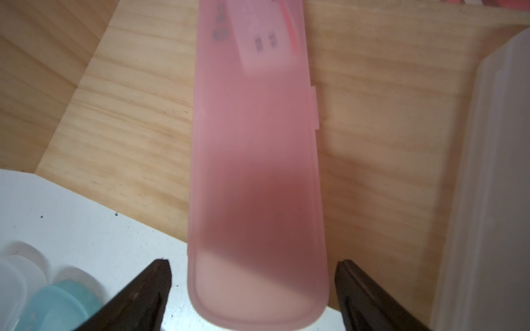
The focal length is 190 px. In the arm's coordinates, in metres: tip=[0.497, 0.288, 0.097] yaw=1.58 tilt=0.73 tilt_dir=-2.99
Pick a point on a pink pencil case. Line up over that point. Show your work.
Pink pencil case: at (252, 143)
Where the gripper would land: (257, 269)
Offset right in the picture ≈ -0.003 m
Offset up in the picture ≈ 0.065 m
Picture right, in the arm's axes = (cos(yaw), sin(yaw)) = (cos(1.58), sin(1.58)) = (-0.009, 1.000)
Picture up, in the arm's axes = (-sin(yaw), cos(yaw)) = (-1.000, -0.009)
Move = offset right · picture right + offset up · picture up = -0.003 · (-0.009, 1.000) + 0.065 · (-1.000, -0.009) = (-0.065, -0.004) m
New position = tip + move = (0.497, 0.288) + (-0.065, -0.004) = (0.432, 0.284) m
Length of the move = √((-0.065)² + (-0.004)²) = 0.065 m
Lined up to begin with (within 0.02 m)? 0.065 ≥ 0.02, so no
